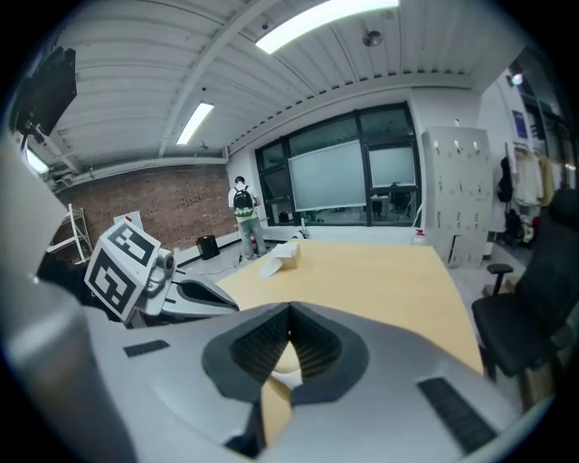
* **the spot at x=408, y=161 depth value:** 1.67 meters
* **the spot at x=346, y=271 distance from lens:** 0.57 meters
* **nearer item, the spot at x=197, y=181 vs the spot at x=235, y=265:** The spot at x=235, y=265
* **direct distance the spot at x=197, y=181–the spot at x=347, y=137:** 3.64 meters
